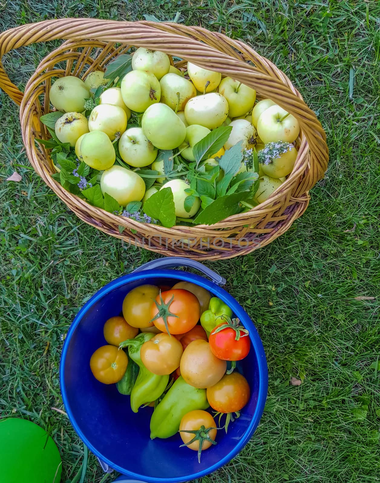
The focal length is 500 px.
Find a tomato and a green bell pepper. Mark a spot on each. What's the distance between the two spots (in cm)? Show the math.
Tomato: at (198, 431), depth ≈ 64.8 cm
Green bell pepper: at (145, 376), depth ≈ 70.0 cm
Gap across the image ≈ 9.3 cm
Depth gap = 70.0 - 64.8 = 5.2 cm
Straight-line distance = √(gap across the image² + depth gap²) = √(9.3² + 5.2²) = 10.7 cm
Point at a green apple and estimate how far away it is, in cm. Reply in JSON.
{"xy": [163, 127], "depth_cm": 63.5}
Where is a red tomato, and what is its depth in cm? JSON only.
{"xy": [175, 311], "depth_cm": 66.7}
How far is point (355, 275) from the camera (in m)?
0.821
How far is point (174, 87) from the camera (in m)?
0.685
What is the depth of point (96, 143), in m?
0.633
